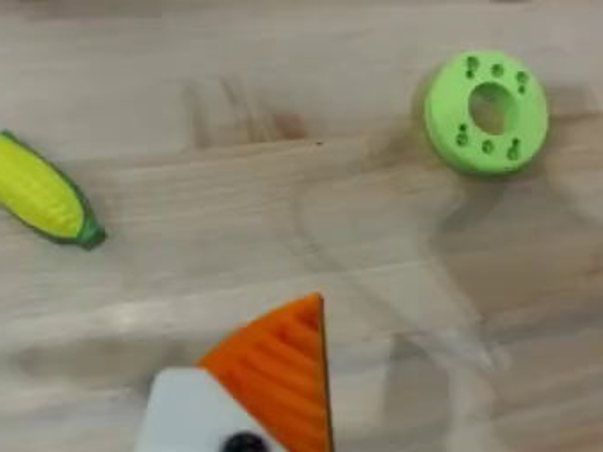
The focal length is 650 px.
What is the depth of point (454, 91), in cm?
44.3
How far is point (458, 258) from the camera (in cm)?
45.0
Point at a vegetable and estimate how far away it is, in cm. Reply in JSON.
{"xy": [29, 185], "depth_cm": 36.2}
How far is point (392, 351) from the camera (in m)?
0.431
